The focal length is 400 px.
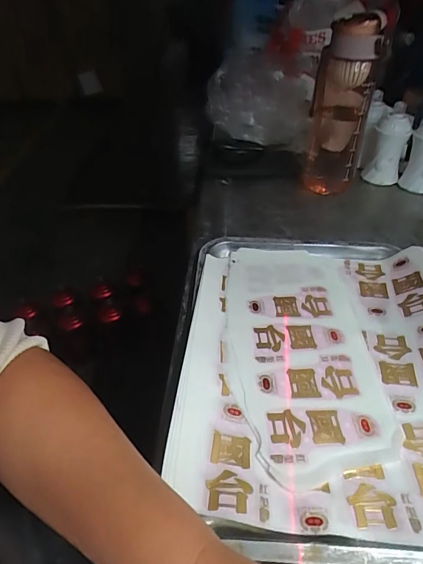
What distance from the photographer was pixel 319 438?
0.32 m

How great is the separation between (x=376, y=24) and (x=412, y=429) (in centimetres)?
46.2

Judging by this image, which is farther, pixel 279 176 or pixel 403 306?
pixel 279 176

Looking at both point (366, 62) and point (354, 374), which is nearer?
point (354, 374)

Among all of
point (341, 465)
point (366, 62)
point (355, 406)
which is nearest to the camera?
point (341, 465)

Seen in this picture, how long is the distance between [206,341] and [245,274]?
117mm

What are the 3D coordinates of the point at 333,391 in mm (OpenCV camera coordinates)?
(110, 98, 357)

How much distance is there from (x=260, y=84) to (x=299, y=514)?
65.6 cm

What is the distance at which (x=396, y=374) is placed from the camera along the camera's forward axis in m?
0.37

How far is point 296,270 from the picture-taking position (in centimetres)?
46.8

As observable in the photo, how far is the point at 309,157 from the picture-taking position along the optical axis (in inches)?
25.82

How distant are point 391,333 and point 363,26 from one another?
14.63 inches

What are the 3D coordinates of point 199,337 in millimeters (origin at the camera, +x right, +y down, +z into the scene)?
(-12, 54, 385)

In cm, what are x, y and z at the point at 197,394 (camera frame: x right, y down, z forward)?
(-1.2, 9.6, 34.1)

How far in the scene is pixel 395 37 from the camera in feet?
3.06

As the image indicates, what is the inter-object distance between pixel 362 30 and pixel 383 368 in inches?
15.80

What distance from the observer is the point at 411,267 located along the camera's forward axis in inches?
18.06

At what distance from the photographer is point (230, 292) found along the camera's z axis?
450 millimetres

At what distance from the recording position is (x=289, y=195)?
0.62 metres

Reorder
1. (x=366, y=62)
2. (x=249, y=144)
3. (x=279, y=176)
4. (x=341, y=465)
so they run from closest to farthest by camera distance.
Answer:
(x=341, y=465), (x=366, y=62), (x=279, y=176), (x=249, y=144)

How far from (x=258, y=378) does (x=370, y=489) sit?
122mm

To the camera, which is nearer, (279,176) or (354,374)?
(354,374)

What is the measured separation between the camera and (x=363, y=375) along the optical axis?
369 millimetres
